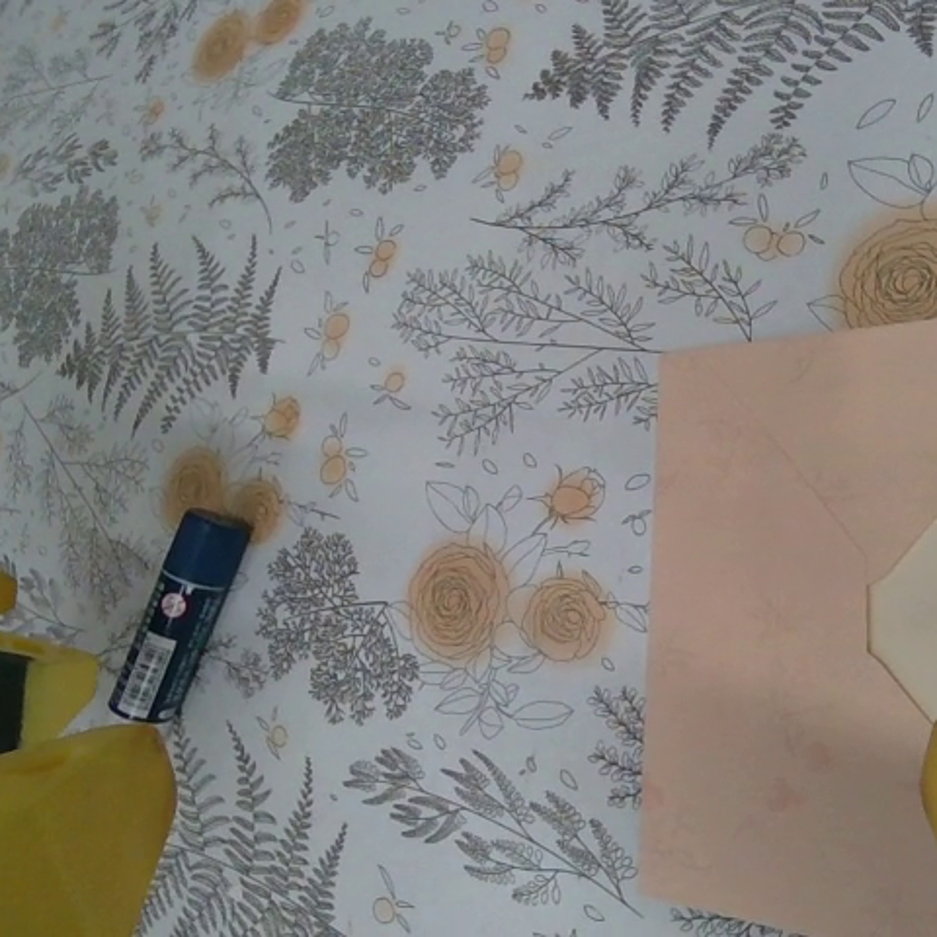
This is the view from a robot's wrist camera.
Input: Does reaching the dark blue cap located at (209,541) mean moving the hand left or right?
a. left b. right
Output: a
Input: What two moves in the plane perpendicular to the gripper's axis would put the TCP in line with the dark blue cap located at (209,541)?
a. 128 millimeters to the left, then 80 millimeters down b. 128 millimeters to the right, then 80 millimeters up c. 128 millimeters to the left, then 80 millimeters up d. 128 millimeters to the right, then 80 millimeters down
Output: a
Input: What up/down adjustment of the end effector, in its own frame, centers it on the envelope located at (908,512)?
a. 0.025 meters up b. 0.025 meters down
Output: b
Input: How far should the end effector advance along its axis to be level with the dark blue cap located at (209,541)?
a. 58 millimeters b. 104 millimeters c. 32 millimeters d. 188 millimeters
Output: d
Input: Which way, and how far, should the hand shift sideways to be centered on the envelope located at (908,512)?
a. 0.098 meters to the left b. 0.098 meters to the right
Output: b
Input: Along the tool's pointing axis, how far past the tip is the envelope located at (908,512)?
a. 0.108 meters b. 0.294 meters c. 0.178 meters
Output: a
